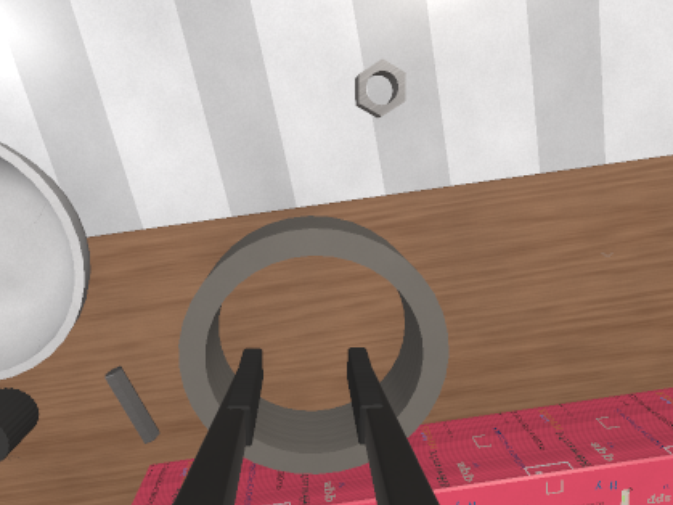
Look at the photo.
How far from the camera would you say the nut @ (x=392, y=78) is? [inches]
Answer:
5.2 inches.
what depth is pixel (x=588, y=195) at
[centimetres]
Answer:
15.6 centimetres.
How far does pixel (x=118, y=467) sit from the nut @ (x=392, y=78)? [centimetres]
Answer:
19.6 centimetres.
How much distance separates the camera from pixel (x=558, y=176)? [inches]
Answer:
6.0 inches.
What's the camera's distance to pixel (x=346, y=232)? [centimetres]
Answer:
12.5 centimetres.
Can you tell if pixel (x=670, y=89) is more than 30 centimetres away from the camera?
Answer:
No.
